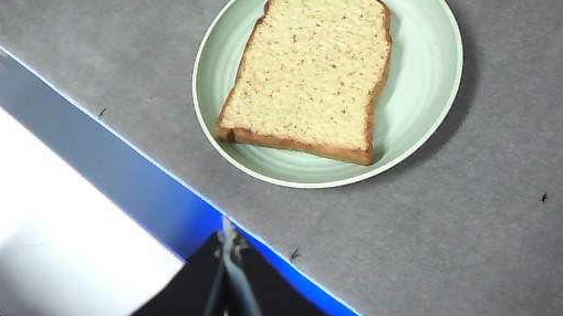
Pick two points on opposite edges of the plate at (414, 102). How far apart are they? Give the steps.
Real span ≈ 19.8 cm
Edges: (194, 71), (461, 71)
Apparent span = 461 - 194 = 267 px
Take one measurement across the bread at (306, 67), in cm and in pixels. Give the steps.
Real span ≈ 11.0 cm
Edges: (243, 57), (384, 81)
Apparent span = sqrt((384 - 243)^2 + (81 - 57)^2) = 143 px
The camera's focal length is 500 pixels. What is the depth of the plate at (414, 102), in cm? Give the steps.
Distance = focal length * real span / apparent span = 500 * 19.8 / 267 = 37.1 cm
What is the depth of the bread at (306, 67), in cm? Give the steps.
Distance = focal length * real span / apparent span = 500 * 11.0 / 143 = 38.5 cm
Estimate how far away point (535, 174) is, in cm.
32.1
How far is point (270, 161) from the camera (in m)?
0.379
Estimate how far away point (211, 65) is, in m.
0.418
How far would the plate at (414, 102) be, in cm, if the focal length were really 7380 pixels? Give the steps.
Distance = focal length * real span / apparent span = 7380 * 19.8 / 267 = 547.3 cm
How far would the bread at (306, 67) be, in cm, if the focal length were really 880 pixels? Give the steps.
Distance = focal length * real span / apparent span = 880 * 11.0 / 143 = 67.7 cm
